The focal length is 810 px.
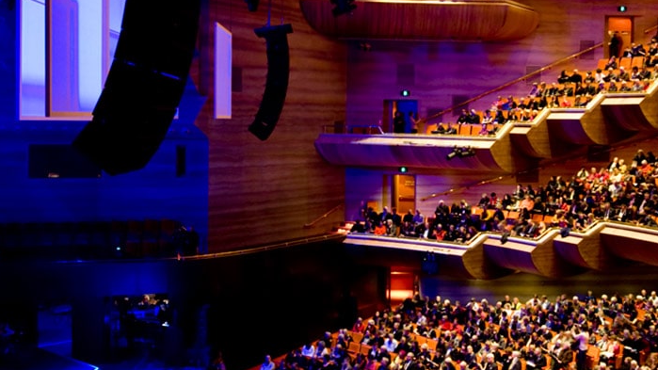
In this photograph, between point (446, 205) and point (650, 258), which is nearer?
point (650, 258)

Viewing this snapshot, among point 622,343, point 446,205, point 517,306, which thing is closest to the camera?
point 622,343

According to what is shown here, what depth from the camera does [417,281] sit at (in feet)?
54.4

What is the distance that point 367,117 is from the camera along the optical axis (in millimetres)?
17380

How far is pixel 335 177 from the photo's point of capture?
16997 millimetres

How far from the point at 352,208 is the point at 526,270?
4601 millimetres

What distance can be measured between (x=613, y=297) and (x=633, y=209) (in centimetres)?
192

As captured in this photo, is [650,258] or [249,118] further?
[249,118]

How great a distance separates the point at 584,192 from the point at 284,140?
5.62 m

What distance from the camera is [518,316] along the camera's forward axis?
39.9 feet

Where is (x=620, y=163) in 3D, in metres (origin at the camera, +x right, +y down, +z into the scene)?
(5.46, -0.40, 14.74)

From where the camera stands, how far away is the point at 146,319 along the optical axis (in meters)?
13.9

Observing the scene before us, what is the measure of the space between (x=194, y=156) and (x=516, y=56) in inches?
290

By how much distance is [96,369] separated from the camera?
11237 mm

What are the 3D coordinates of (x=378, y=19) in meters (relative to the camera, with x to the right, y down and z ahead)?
(1.01, -3.29, 15.93)

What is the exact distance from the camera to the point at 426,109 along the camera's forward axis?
1726cm

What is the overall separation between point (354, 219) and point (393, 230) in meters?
2.30

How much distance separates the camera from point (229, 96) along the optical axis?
466 inches

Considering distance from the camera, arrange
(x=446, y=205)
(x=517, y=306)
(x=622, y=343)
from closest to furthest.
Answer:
1. (x=622, y=343)
2. (x=517, y=306)
3. (x=446, y=205)

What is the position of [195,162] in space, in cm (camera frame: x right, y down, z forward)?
(-222, -39, 1394)

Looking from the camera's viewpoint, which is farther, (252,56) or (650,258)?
(252,56)

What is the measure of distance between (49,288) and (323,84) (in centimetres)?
665

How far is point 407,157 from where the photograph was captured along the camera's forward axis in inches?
610
